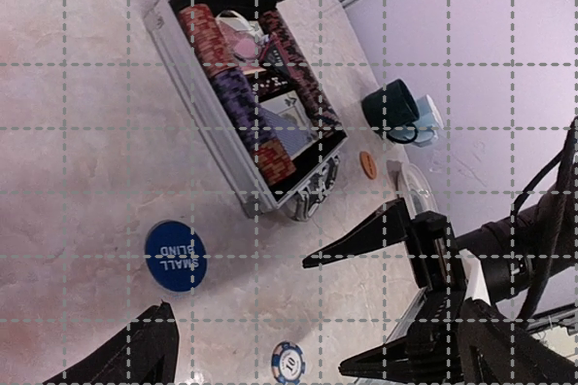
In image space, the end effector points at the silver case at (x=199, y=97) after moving up.
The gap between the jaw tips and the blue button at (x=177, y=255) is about 152 mm.
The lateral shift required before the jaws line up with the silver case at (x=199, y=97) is 92 mm left.
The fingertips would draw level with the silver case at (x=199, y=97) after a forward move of 201 mm.
